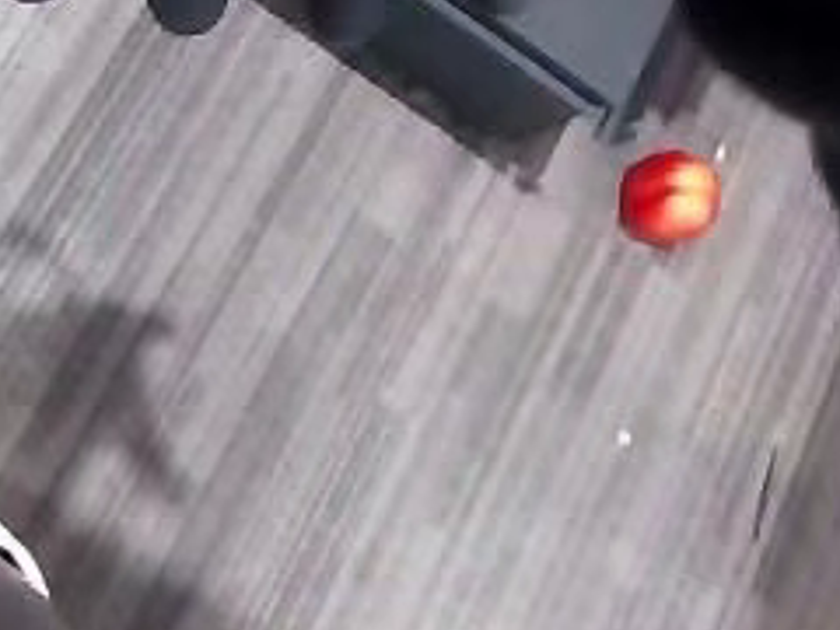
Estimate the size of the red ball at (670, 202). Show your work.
True size ~ 6.5 cm
Opposite edges: (670, 152), (670, 246)
Size in the image = 246 - 152 = 94 px
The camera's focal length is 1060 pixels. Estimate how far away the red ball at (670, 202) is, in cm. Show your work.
Distance = focal length * true size / size in the image = 1060 * 6.5 / 94 = 73.3 cm
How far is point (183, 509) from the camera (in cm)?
64.1
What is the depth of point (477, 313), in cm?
72.1
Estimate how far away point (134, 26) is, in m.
0.67
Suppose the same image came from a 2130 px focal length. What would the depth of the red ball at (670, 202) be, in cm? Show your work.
Distance = focal length * true size / size in the image = 2130 * 6.5 / 94 = 147.3 cm
